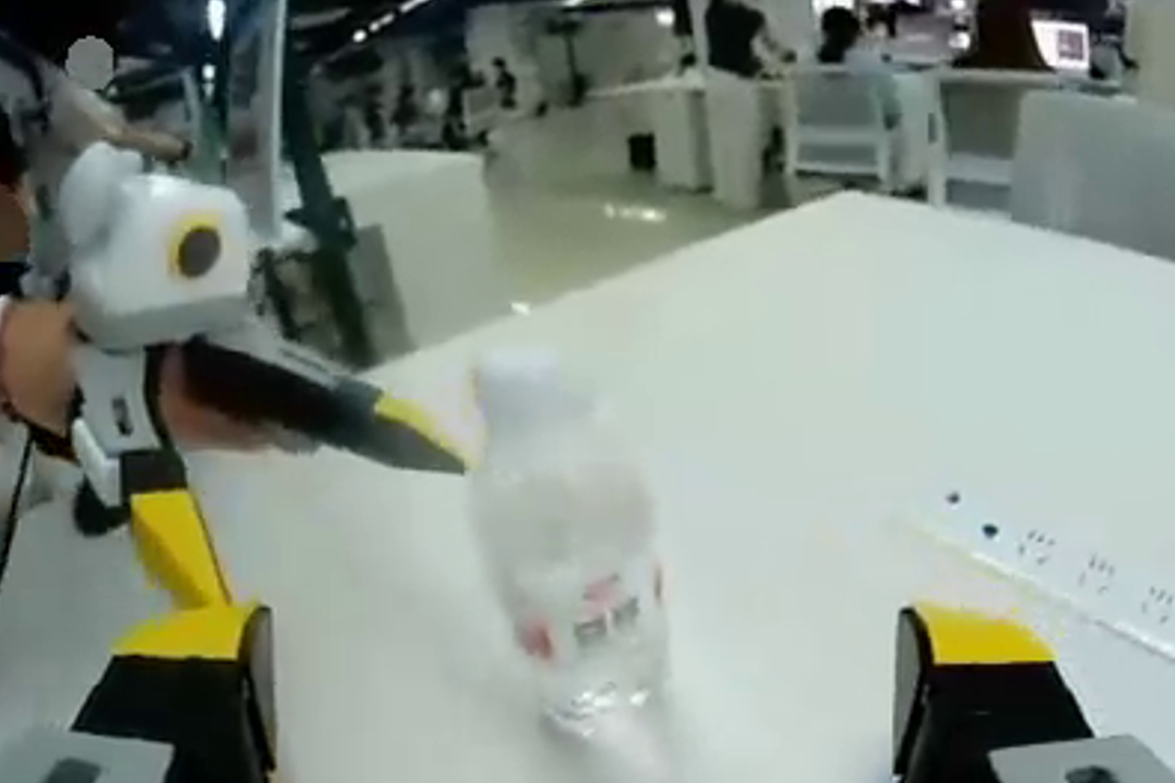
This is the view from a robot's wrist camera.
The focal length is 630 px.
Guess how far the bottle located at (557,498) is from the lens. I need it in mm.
173
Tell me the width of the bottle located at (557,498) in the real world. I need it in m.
0.052
